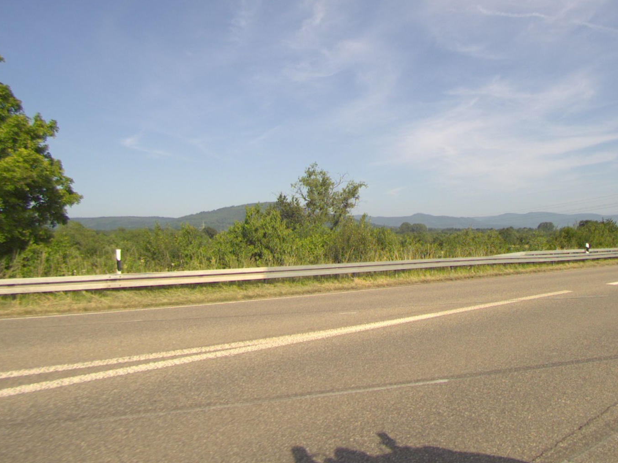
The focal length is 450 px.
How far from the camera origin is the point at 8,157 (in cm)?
1406

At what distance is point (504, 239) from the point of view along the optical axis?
3049 cm

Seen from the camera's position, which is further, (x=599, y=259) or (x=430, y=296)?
(x=599, y=259)

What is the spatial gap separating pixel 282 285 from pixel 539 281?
27.6 ft

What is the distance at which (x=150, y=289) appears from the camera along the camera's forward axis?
1121cm

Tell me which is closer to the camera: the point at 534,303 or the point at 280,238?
the point at 534,303

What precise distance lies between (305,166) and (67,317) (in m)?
45.0

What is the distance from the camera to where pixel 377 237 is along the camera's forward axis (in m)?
22.2

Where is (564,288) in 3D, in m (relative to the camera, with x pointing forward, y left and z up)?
(12.30, -7.03, -1.52)

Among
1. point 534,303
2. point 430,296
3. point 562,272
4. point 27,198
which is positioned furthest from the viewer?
point 562,272

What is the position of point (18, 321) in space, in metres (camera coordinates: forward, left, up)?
(8.53, 5.37, -1.60)

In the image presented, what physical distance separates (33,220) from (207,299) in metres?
8.77

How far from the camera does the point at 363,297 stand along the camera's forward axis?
11.1 m

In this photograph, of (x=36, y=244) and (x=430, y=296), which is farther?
(x=36, y=244)

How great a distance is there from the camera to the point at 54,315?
30.4ft

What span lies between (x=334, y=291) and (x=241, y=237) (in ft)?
36.1

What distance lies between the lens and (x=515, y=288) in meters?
12.6

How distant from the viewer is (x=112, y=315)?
356 inches

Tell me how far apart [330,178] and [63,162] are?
40.0 metres

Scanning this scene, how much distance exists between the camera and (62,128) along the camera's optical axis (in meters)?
15.8

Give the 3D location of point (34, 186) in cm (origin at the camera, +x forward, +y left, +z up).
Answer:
(1475, 877, 140)

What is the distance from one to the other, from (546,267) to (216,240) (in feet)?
49.8

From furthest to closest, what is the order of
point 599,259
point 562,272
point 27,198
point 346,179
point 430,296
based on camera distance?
point 346,179 > point 599,259 > point 562,272 > point 27,198 > point 430,296
